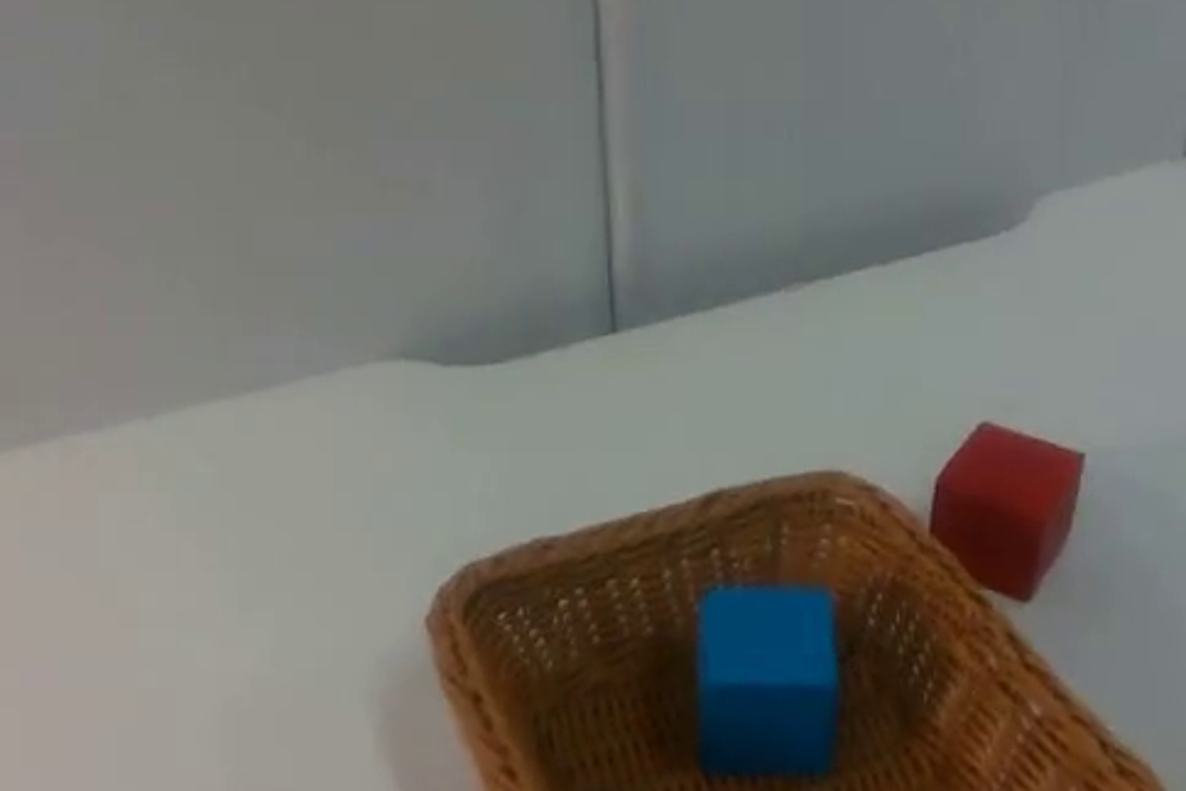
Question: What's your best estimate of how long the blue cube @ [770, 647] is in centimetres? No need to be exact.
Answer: 7 centimetres or so.

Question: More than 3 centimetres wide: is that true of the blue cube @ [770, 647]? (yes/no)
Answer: yes

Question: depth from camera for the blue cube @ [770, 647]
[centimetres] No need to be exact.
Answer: 54 centimetres, roughly.

